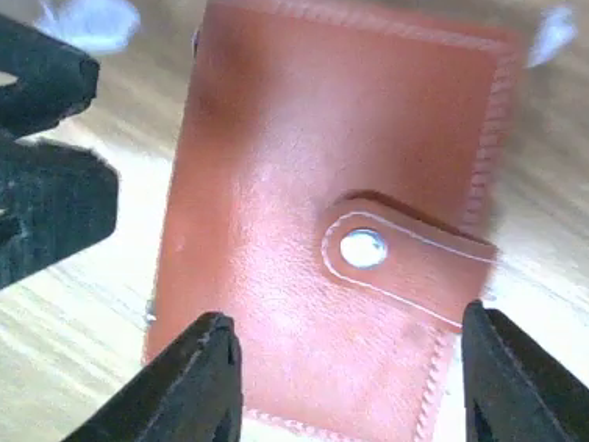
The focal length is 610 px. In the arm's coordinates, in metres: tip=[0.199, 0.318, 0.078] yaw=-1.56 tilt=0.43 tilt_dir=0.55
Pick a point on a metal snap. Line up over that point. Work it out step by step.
Metal snap: at (363, 245)
Spot straight below the gripper: (395, 266)
Gap right in the image ≈ -0.007 m
Gap up in the image ≈ 0.005 m
Image right, in the arm's axes = (cos(yaw), sin(yaw)) = (cos(-1.56), sin(-1.56)) = (0.011, -1.000)
Image up, in the arm's axes = (-sin(yaw), cos(yaw)) = (1.000, 0.011)
Move = gap right × image right + gap up × image up = -0.007 × (0.011, -1.000) + 0.005 × (1.000, 0.011) = (0.005, 0.007) m
New position = tip + move = (0.199, 0.318) + (0.005, 0.007) = (0.204, 0.325) m
Length of the move = √(0.005² + 0.007²) = 0.009 m
Lined up before the move (within 0.02 m)? 0.009 < 0.02, so yes
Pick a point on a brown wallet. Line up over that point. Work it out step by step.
Brown wallet: at (344, 121)
Spot straight below the gripper: (395, 266)
Gap right in the image ≈ -0.013 m
Gap up in the image ≈ 0.032 m
Image right, in the arm's axes = (cos(yaw), sin(yaw)) = (cos(-1.56), sin(-1.56)) = (0.011, -1.000)
Image up, in the arm's axes = (-sin(yaw), cos(yaw)) = (1.000, 0.011)
Move = gap right × image right + gap up × image up = -0.013 × (0.011, -1.000) + 0.032 × (1.000, 0.011) = (0.032, 0.013) m
New position = tip + move = (0.199, 0.318) + (0.032, 0.013) = (0.231, 0.331) m
Length of the move = √(0.032² + 0.013²) = 0.035 m
Lined up before the move (within 0.02 m)? 0.035 ≥ 0.02, so no
